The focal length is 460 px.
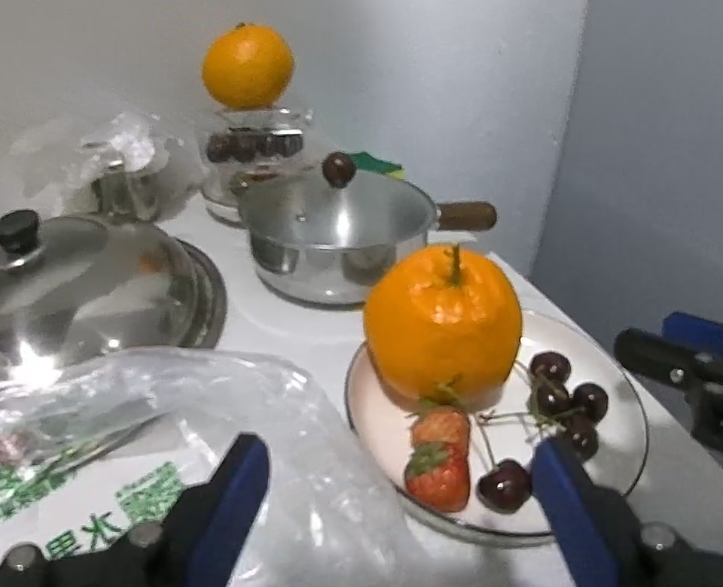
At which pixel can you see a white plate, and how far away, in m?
(615,442), 0.242 m

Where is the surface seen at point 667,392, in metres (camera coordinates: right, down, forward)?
(0.358, 0.111, 0.445)

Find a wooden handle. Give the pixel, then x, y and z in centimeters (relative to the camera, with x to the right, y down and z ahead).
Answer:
(468,216), at (9.6, -7.1, 41.0)

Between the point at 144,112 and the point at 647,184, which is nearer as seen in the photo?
the point at 647,184

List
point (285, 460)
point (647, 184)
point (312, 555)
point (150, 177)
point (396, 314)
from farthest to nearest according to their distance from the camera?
1. point (150, 177)
2. point (647, 184)
3. point (396, 314)
4. point (285, 460)
5. point (312, 555)

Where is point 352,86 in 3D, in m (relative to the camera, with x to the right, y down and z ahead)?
(-0.016, -0.290, 0.600)

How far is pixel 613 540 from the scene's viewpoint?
67 millimetres

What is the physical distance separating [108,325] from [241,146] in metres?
0.248

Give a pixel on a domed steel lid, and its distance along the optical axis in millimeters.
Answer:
[77, 284], 284 millimeters

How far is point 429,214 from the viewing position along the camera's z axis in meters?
0.377

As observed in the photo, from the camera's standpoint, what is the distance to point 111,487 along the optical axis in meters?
0.220

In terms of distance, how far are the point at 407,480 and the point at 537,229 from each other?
784 millimetres

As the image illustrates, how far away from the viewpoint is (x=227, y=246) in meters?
0.456

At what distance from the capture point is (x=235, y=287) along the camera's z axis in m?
0.393

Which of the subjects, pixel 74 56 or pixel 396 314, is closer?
pixel 396 314

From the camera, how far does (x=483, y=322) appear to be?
22.3cm

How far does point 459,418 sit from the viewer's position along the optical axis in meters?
0.231

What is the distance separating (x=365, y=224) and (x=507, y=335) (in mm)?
163

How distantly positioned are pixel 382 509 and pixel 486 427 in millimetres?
104

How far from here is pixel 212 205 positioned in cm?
48.3
